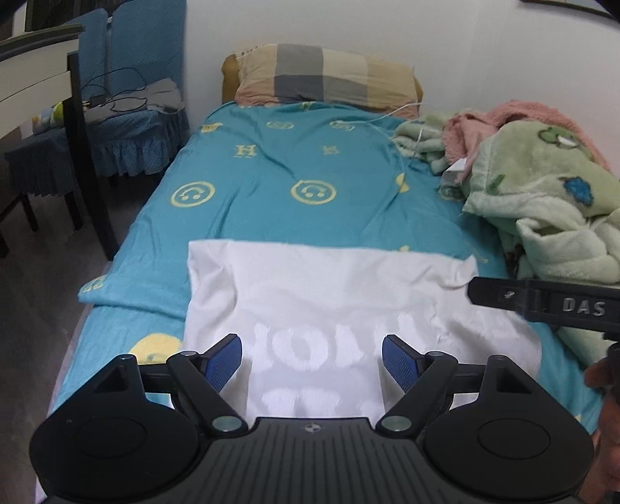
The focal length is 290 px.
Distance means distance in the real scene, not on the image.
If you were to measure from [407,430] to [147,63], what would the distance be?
1434 millimetres

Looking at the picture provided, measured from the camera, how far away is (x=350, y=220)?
0.361m

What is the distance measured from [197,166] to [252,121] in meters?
0.225

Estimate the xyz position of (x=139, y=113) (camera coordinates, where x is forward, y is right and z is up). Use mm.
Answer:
(727, -579, 524)

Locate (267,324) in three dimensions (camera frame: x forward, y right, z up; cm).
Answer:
(21.9, -3.5, -4.2)

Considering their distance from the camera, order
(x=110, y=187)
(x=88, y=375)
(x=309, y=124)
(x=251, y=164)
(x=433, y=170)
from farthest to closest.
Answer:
(x=110, y=187)
(x=309, y=124)
(x=433, y=170)
(x=251, y=164)
(x=88, y=375)

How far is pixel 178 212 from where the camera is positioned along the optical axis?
1.107ft

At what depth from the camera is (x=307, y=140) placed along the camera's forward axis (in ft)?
1.734

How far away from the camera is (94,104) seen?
65.7cm

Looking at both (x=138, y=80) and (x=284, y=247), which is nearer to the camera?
(x=284, y=247)

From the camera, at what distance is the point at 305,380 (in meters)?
0.192

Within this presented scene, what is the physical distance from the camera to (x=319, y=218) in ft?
1.169

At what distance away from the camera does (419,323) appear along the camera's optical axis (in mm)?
236

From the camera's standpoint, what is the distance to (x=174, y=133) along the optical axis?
932 mm

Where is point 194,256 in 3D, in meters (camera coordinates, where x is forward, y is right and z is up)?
(0.251, -0.110, 0.013)

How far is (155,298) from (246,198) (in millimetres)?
188

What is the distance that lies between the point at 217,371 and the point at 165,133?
3.360 ft

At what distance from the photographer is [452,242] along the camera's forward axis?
36.1 cm

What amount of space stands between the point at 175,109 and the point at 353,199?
85.6 cm

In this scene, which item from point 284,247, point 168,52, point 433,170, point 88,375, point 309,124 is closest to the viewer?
point 88,375

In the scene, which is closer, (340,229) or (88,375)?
(88,375)

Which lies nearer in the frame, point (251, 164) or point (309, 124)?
point (251, 164)

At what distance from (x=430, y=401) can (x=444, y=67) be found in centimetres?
150.6
